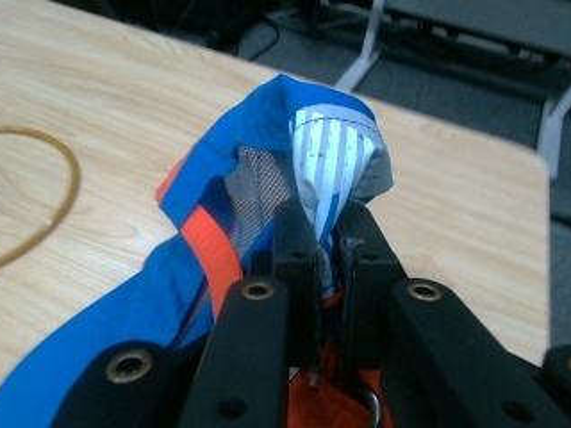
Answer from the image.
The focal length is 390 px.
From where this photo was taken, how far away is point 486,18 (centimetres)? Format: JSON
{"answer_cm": 136.9}
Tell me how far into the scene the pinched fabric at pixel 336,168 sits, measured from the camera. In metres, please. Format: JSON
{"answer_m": 0.098}
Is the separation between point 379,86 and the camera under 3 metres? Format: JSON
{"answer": true}
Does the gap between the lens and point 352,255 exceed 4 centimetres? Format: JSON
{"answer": true}
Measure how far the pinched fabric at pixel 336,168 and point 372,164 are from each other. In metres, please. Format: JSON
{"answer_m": 0.012}
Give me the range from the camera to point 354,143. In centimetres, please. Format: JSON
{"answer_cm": 9.9}
